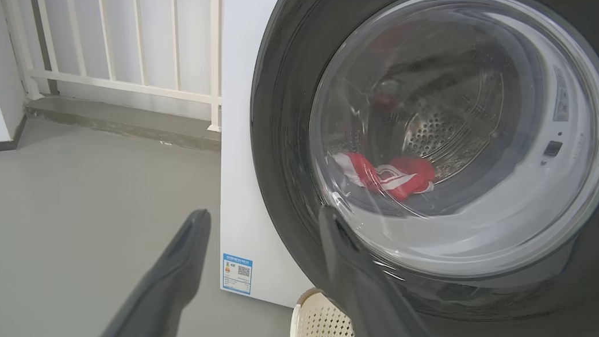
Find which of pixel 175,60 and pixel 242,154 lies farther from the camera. Pixel 175,60.
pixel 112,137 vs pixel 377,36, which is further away Pixel 112,137.
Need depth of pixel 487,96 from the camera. 15.3 inches.
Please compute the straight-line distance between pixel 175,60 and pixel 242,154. 30.1 inches.
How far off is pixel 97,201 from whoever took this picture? 28.3 inches.
